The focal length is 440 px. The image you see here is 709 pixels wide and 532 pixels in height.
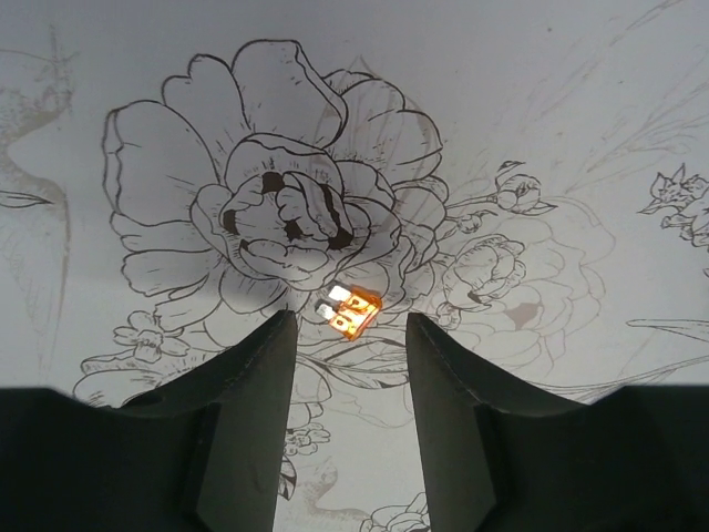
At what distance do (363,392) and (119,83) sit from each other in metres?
0.138

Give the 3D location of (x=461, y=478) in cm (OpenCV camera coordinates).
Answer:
(1.8, 3.5, 7.3)

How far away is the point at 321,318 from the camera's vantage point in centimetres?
16.0

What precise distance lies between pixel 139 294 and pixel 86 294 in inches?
0.68

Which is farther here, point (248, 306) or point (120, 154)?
point (248, 306)

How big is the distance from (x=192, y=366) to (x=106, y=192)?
0.237 ft

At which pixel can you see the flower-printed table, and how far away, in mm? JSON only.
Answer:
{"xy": [576, 122], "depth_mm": 129}

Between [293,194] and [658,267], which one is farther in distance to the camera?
[658,267]

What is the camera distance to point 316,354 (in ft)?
0.553

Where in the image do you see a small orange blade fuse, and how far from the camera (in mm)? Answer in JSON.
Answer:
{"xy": [350, 311], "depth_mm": 158}

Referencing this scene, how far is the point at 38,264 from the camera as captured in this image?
14.0 centimetres

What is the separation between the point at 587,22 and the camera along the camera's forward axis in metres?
0.116

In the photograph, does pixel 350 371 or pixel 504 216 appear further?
pixel 350 371

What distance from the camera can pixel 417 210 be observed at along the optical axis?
14.1cm

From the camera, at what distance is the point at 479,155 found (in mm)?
133

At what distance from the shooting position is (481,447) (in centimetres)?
6.1

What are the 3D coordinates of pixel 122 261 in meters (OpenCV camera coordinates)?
(-0.077, -0.002, 0.142)

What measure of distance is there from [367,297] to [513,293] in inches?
2.14

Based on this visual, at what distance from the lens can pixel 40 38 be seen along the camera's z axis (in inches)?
4.28
